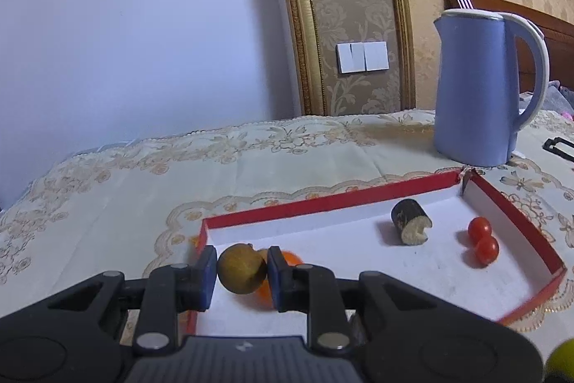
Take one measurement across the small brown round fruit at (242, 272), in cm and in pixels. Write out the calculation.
Physical size ≈ 2.4 cm
Edge pixels: (242, 243), (242, 294)
Apparent size = 294 - 243 = 51 px
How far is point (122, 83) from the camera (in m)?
0.891
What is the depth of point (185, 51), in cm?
88.0
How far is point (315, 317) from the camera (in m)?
0.071
